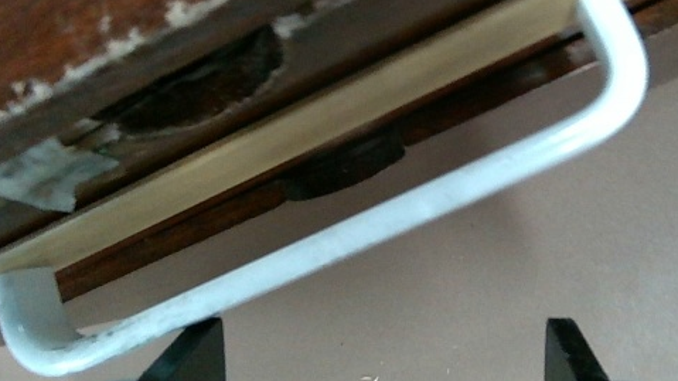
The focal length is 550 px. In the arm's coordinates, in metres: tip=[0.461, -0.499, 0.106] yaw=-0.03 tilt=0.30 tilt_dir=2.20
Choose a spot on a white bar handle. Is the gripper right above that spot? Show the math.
White bar handle: pixel (40, 334)
Going straight down, the gripper lands at: (441, 295)
Offset right in the picture ≈ -0.061 m
Offset up in the picture ≈ 0.014 m (as if seen from straight overhead; perspective puts the point's pixel below the landing spot)
Picture right, in the arm's axes = (cos(yaw), sin(yaw)) = (cos(-0.03), sin(-0.03)) = (1.000, -0.030)
Picture up, in the arm's axes = (-sin(yaw), cos(yaw)) = (0.030, 1.000)
Move = offset right * picture right + offset up * picture up = -0.061 * (1.000, -0.030) + 0.014 * (0.030, 1.000) = (-0.061, 0.016) m
New position = tip + move = (0.461, -0.499) + (-0.061, 0.016) = (0.400, -0.483) m
Distance to move = sqrt((-0.061)^2 + 0.016^2) = 0.063 m
Lined up (within 0.02 m)? 0.063 >= 0.02, so no
